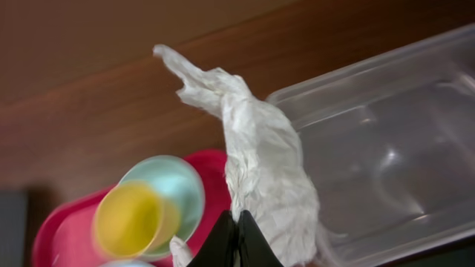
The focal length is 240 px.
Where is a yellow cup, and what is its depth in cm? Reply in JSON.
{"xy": [137, 217], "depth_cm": 28.1}
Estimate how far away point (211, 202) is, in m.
0.328
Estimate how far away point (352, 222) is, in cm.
29.6
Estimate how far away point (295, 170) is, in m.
0.135
